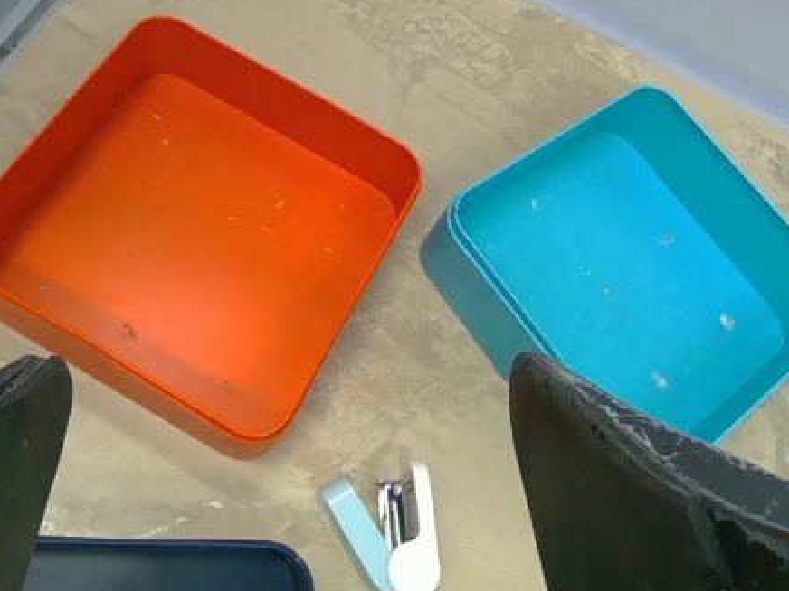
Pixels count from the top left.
Question: If the camera pans left, does the blue tray at <616, 259> leave the frame earlier or later than whatever is at the centre right now?
Answer: earlier

Question: To move the blue tray at <616, 259> farther from the middle of the picture, which way would it have to go, right or left?
Answer: right

